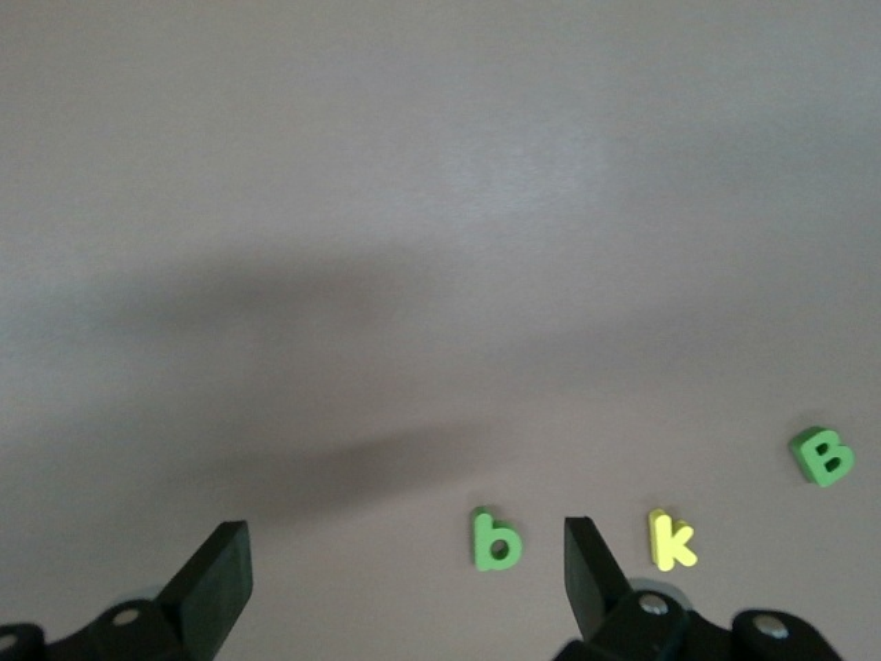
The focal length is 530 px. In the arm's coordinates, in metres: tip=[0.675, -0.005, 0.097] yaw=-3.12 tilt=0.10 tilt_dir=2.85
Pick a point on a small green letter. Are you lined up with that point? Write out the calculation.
Small green letter: pixel (497, 540)
Where the gripper would land: (399, 422)
Error right in the picture ≈ 0.052 m
Error up in the picture ≈ -0.068 m
Picture right, in the arm's axes = (cos(yaw), sin(yaw)) = (cos(-3.12), sin(-3.12)) = (-1.000, -0.022)
Picture up, in the arm's axes = (-sin(yaw), cos(yaw)) = (0.022, -1.000)
Move = error right × picture right + error up × picture up = 0.052 × (-1.000, -0.022) + (-0.068) × (0.022, -1.000) = (-0.053, 0.067) m
Target = tip + move = (0.675, -0.005) + (-0.053, 0.067) = (0.622, 0.062) m
Distance to move = √((-0.053)² + 0.067²) = 0.085 m
Lined up (within 0.02 m)? 0.085 ≥ 0.02, so no
